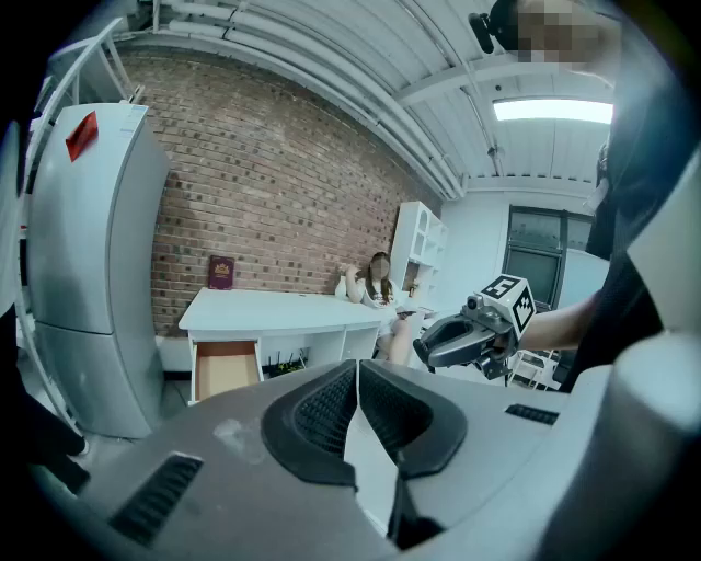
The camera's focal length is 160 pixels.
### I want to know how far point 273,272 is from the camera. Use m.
about 1.20 meters

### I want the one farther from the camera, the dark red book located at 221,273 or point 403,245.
point 403,245

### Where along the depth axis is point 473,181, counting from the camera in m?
about 2.22 meters

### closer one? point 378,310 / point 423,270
point 378,310

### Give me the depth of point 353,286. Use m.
about 1.44 meters

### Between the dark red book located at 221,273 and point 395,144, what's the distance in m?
about 2.12 meters

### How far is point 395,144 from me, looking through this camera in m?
about 1.55 meters

